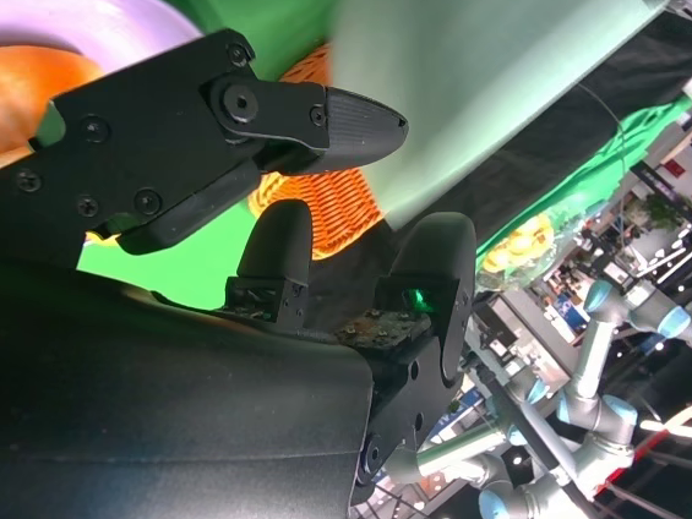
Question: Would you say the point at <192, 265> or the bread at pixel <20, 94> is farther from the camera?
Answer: point at <192, 265>

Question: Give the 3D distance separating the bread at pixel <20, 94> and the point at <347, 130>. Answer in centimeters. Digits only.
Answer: 23.7

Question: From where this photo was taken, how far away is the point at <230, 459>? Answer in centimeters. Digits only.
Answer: 6.2

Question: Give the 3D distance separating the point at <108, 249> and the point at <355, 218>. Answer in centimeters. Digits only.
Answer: 22.1

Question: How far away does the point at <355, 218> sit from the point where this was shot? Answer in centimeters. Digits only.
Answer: 47.2

